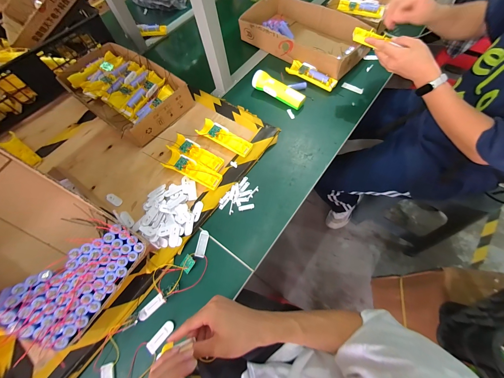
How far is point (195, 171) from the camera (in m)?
0.521
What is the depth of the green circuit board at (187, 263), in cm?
45.3
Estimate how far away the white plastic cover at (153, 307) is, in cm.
43.0
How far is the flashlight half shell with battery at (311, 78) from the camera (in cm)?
65.8
